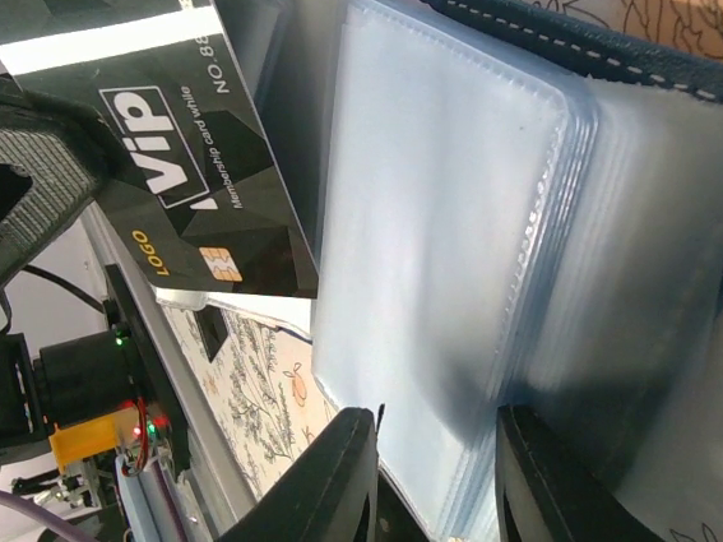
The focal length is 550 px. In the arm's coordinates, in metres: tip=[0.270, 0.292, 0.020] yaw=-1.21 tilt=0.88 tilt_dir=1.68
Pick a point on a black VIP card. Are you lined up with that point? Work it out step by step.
Black VIP card: pixel (165, 134)
Spot straight below the gripper: (451, 432)
Offset right in the picture ≈ -0.060 m
Offset up in the picture ≈ 0.051 m
Picture right, in the arm's axes = (cos(yaw), sin(yaw)) = (cos(-1.21), sin(-1.21)) = (0.353, -0.936)
Picture up, in the arm's axes = (-sin(yaw), cos(yaw)) = (0.936, 0.353)
Move = offset right · picture right + offset up · picture up = -0.060 · (0.353, -0.936) + 0.051 · (0.936, 0.353) = (0.027, 0.074) m
Target = tip + move = (0.270, 0.292) + (0.027, 0.074) = (0.297, 0.366) m
Distance to move = √(0.027² + 0.074²) = 0.079 m
Lined up (within 0.02 m)? 0.079 ≥ 0.02, so no
